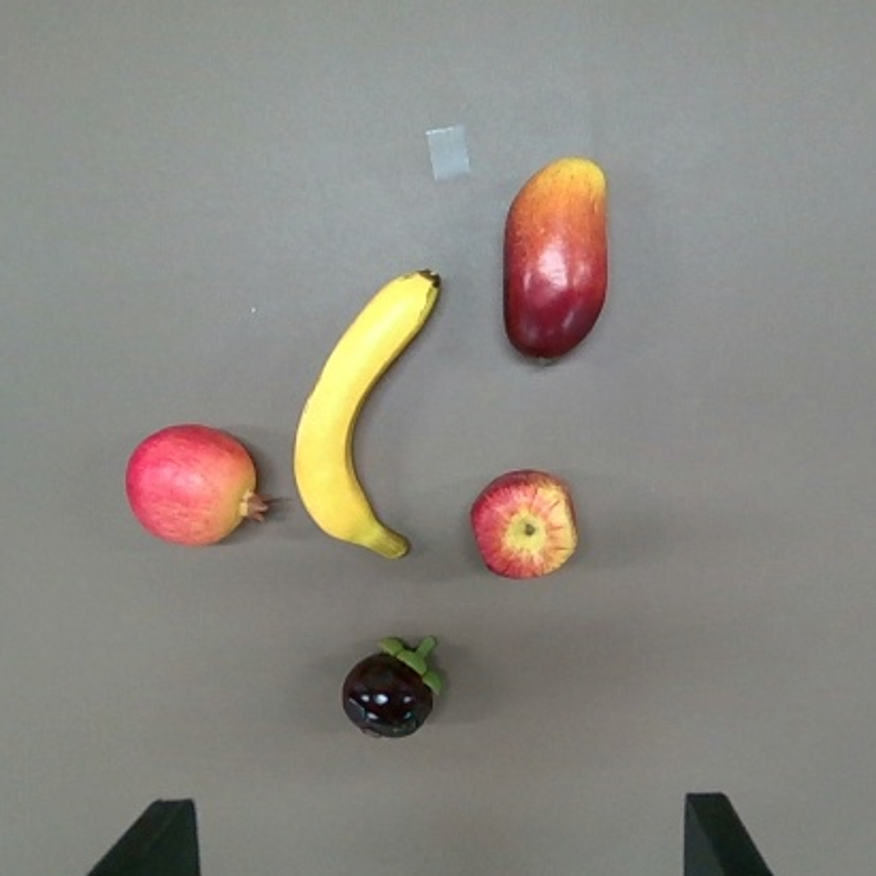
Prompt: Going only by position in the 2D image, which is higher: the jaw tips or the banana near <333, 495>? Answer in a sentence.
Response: The banana near <333, 495> is higher in the 2D image.

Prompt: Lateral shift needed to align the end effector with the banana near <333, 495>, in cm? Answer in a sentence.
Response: Laterally, the banana near <333, 495> lies away from the gripper tips by 9.7 cm left.

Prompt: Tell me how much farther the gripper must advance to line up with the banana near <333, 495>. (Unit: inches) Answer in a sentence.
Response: Counting only the direction the gripper points, the banana near <333, 495> is ahead of the jaw tips by 14.7 in.

